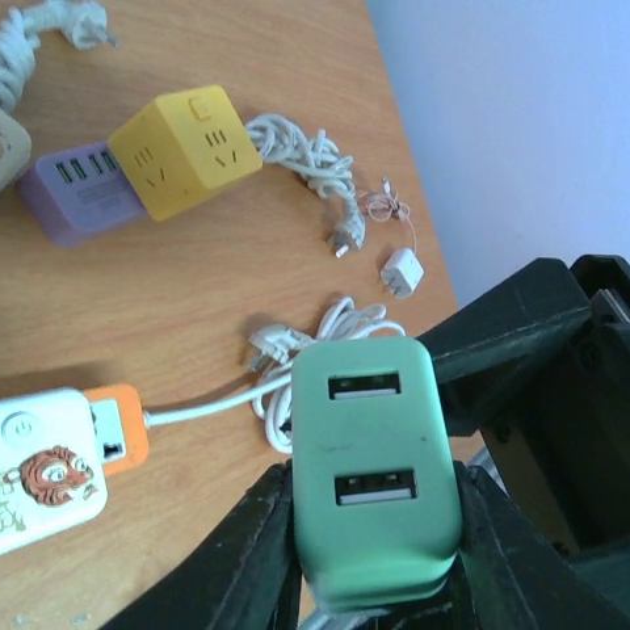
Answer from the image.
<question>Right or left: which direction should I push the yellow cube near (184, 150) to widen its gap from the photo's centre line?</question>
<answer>left</answer>
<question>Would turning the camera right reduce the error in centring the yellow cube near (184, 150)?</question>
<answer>no</answer>
